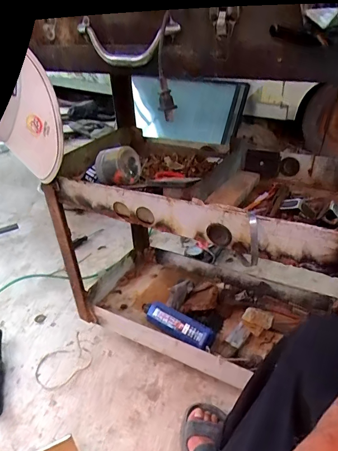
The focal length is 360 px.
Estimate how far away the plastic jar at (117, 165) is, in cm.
80.6
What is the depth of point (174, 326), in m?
0.858
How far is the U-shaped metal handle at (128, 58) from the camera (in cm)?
51.9
